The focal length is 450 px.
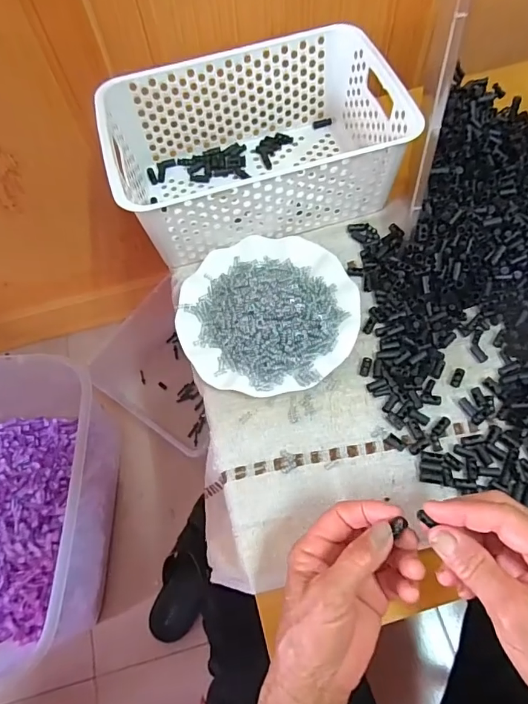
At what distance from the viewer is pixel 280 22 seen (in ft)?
1.916

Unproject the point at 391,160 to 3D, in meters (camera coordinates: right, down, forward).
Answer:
(0.128, -0.193, 0.456)

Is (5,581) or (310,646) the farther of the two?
(5,581)

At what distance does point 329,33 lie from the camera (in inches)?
20.51

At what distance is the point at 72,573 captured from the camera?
79.5 centimetres

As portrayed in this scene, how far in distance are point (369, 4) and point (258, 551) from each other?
2.224 ft

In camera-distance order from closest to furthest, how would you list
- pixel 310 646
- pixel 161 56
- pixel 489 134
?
pixel 310 646 → pixel 489 134 → pixel 161 56

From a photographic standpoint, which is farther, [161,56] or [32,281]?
[32,281]

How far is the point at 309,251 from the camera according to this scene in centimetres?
49.2

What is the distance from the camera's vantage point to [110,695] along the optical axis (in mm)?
779

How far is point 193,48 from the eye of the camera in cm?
58.4

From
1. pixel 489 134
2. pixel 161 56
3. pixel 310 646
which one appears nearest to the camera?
pixel 310 646

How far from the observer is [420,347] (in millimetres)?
441

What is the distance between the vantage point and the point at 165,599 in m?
0.790

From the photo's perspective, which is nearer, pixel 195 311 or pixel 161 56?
pixel 195 311

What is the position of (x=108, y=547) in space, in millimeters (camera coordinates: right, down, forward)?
(-288, 363, 841)

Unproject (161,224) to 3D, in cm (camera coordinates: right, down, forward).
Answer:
(-10.2, -12.7, 45.2)

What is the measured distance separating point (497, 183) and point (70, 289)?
2.579 feet

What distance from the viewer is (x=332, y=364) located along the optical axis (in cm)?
43.5

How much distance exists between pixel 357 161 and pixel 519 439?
0.984ft

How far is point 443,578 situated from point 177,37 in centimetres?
64.9

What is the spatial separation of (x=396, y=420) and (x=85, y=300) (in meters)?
0.765

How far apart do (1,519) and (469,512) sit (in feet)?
2.617
